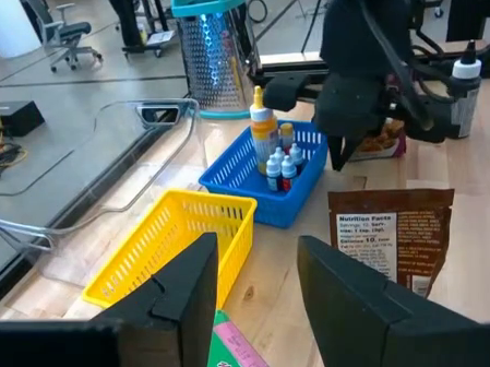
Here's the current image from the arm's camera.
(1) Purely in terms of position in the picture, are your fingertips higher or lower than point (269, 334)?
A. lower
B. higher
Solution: B
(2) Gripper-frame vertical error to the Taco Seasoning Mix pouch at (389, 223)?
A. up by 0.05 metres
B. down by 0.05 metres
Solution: B
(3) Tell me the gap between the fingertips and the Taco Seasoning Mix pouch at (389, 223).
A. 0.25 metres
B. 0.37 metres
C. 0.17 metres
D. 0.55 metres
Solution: C
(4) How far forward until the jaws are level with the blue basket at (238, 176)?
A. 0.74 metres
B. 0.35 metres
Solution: B
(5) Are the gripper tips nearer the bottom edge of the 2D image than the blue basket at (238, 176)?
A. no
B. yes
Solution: B
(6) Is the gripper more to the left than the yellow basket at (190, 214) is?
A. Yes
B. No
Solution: B
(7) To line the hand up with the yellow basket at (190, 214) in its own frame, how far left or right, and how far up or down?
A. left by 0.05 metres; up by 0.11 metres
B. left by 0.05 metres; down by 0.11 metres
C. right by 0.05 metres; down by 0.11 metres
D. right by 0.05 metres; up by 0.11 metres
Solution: B
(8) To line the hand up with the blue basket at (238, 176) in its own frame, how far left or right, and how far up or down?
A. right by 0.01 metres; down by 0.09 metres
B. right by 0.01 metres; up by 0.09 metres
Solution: A
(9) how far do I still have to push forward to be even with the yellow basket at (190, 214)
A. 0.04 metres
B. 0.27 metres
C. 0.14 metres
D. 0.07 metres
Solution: B
